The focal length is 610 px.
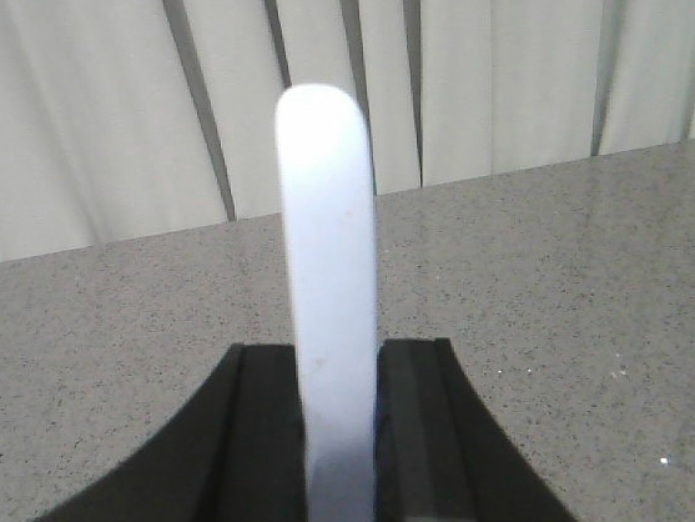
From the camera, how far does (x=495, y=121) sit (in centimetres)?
75.9

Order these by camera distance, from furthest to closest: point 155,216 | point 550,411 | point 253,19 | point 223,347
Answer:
1. point 155,216
2. point 253,19
3. point 223,347
4. point 550,411

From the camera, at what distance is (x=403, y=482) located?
0.081m

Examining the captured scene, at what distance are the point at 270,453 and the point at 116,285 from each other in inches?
24.63

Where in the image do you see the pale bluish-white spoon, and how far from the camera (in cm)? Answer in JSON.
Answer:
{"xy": [330, 256], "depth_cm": 9.0}

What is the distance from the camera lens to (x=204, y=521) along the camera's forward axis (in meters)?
0.069

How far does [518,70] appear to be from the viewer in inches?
28.61

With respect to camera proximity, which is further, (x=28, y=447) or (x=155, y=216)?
(x=155, y=216)

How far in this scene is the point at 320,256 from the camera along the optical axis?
90mm

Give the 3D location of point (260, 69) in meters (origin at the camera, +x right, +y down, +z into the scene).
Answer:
(-0.093, -0.205, 0.650)

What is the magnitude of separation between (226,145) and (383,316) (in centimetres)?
27.6

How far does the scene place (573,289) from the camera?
0.589 metres

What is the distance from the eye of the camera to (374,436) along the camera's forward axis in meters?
0.100

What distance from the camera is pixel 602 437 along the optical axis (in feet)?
1.497

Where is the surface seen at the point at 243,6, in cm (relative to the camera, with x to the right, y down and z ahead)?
(-10.5, -25.6, 61.2)

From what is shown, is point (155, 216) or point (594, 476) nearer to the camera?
point (594, 476)

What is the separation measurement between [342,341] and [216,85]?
61.1 cm

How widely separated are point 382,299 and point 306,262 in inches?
20.31
